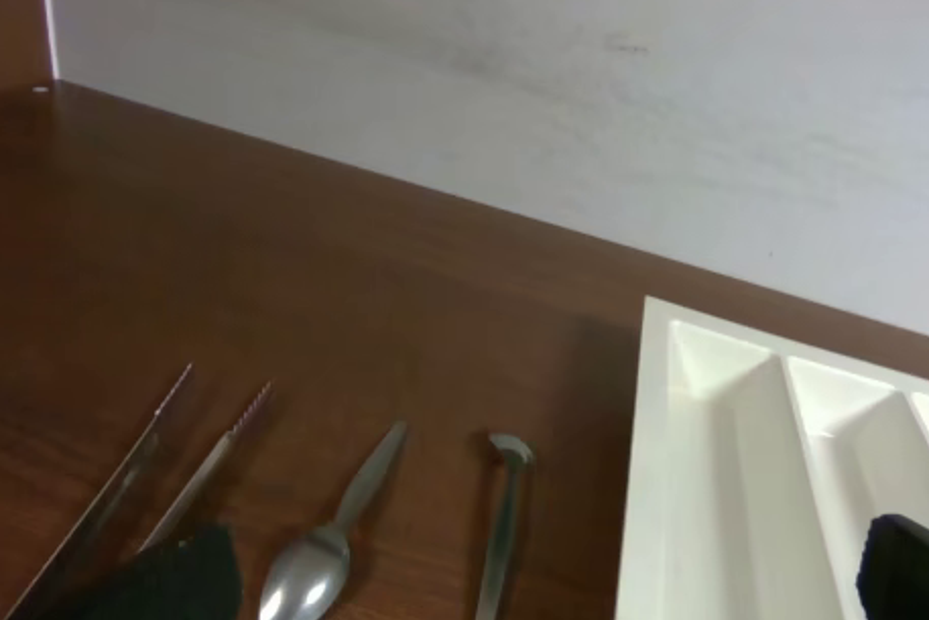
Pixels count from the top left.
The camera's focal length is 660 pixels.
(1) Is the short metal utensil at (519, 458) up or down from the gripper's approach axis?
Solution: down
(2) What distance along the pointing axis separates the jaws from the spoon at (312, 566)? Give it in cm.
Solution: 11.8 centimeters
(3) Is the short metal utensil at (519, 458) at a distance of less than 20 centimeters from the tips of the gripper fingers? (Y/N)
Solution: N
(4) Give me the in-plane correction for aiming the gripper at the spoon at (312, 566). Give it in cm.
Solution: 9.5 centimeters to the left and 12.8 centimeters down
